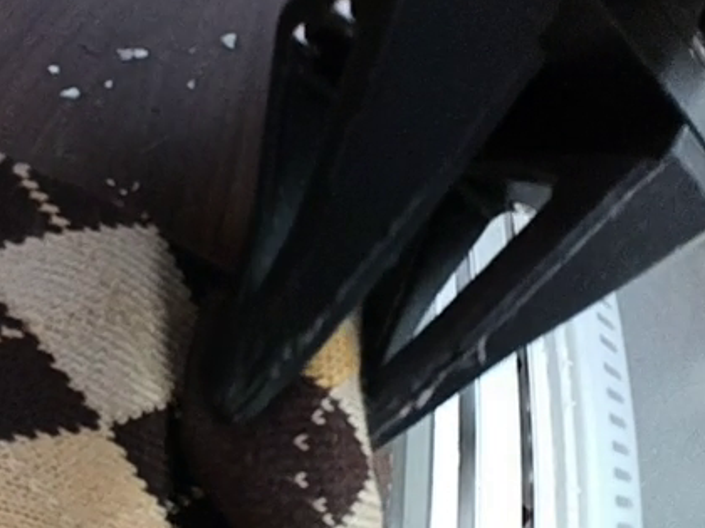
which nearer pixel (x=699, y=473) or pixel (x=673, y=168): pixel (x=673, y=168)
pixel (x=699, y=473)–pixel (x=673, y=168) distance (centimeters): 27.8
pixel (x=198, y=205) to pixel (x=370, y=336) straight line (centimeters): 5.0
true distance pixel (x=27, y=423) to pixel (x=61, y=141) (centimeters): 6.0
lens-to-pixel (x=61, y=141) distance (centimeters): 10.2
